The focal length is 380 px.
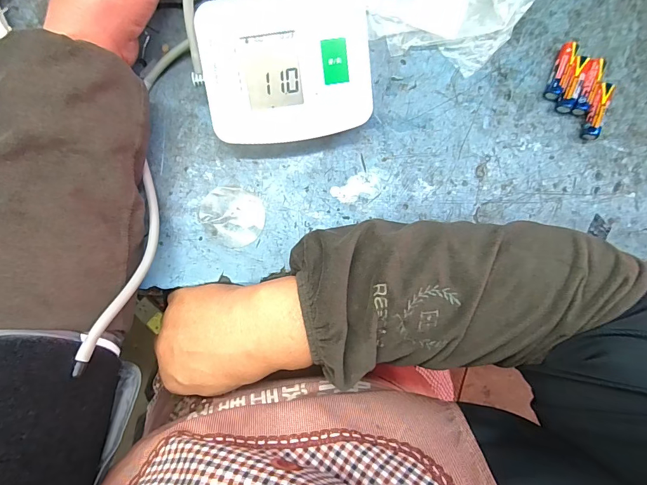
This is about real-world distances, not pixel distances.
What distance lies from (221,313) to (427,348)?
151 millimetres

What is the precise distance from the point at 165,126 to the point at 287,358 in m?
0.227

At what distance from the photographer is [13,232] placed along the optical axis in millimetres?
225

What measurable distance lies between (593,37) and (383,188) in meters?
0.237

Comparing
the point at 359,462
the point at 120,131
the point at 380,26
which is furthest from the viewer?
the point at 380,26

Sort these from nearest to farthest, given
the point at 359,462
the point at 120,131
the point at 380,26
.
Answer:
1. the point at 359,462
2. the point at 120,131
3. the point at 380,26

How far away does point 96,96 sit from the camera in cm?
24.3

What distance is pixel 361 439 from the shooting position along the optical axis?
0.805 feet

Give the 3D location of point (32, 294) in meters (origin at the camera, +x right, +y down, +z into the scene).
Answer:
(-0.188, 0.034, 0.230)

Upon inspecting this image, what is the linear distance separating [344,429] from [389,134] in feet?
0.794

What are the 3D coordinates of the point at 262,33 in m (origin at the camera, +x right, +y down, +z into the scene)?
(-0.047, -0.160, 0.284)

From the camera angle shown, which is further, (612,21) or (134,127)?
(612,21)

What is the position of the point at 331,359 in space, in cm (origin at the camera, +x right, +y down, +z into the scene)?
(0.4, 7.9, 25.5)

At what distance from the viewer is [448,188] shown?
341 mm

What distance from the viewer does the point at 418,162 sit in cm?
34.0

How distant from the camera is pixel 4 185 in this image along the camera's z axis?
0.735 feet

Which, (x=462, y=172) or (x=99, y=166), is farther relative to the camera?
(x=462, y=172)

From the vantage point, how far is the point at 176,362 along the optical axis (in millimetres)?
291

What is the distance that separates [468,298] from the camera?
0.249 m

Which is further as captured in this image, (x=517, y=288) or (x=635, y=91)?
(x=635, y=91)

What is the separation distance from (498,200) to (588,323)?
137 millimetres

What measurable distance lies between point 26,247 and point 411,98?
1.053 ft

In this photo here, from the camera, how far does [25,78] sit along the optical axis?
22.4 cm
